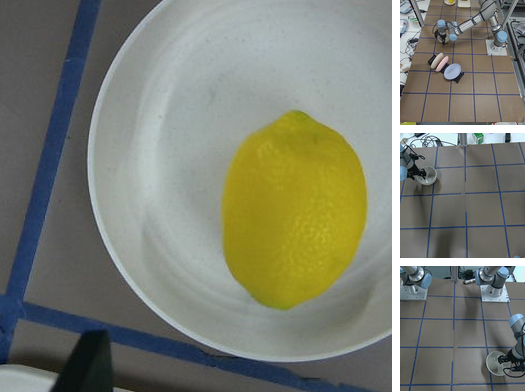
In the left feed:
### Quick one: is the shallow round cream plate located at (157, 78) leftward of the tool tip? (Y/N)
Y

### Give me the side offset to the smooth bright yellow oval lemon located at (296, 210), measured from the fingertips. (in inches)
I'd say 0.7 in to the right.

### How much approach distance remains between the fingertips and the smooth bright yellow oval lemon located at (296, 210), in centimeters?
Roughly 5.1 cm ahead of the tips.

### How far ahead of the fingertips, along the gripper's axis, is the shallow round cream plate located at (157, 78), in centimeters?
Roughly 10.3 cm.

